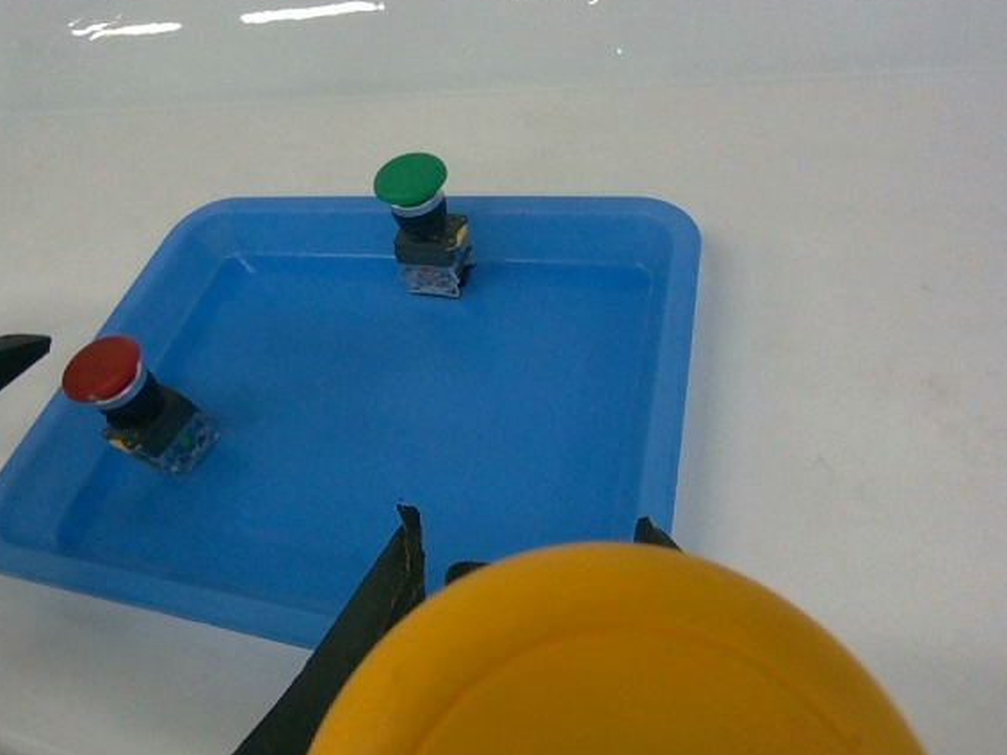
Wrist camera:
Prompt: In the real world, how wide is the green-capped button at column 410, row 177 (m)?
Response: About 0.036 m

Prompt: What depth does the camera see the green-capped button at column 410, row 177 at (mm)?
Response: About 356 mm

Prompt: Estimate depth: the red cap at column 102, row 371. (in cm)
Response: About 32.2 cm

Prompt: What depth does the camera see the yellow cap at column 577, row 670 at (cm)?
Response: About 6.3 cm

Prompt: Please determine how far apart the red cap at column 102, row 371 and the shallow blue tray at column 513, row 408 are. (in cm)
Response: About 19.1 cm

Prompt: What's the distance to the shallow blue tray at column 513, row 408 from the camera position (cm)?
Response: About 34.9 cm

